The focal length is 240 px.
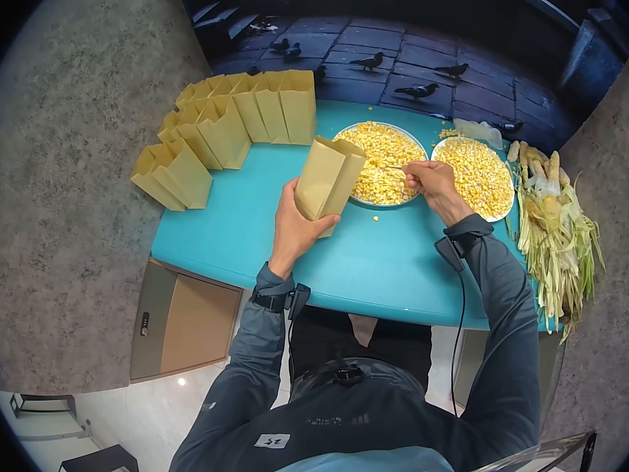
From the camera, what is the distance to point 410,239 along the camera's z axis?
49.3cm

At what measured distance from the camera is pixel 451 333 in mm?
1050

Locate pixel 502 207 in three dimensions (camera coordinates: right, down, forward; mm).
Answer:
(448, -70, 448)

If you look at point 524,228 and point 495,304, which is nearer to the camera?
point 495,304

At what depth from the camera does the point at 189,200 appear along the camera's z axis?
55.3 centimetres

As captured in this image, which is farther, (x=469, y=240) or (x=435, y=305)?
(x=435, y=305)

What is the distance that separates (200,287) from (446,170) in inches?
35.09

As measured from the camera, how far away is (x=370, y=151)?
0.520 metres

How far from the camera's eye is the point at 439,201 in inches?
15.80

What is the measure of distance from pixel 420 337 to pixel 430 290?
11.06 inches

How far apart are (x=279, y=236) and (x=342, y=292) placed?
169 mm

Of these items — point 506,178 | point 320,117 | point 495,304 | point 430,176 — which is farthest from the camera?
point 320,117

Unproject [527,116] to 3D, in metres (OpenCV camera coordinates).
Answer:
(0.618, -0.357, 0.428)

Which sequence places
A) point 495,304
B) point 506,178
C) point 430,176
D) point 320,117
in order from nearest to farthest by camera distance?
point 495,304 < point 430,176 < point 506,178 < point 320,117

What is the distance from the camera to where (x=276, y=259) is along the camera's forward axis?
404 millimetres

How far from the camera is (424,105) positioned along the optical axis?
571 millimetres

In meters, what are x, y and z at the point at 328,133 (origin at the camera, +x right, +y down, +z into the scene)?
(0.036, -0.277, 0.610)

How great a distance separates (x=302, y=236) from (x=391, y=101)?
493mm

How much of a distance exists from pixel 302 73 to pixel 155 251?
1.934ft

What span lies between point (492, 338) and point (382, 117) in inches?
24.06

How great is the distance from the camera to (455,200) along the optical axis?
0.370 meters

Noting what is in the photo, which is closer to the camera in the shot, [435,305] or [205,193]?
[435,305]

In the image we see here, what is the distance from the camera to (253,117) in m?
0.529
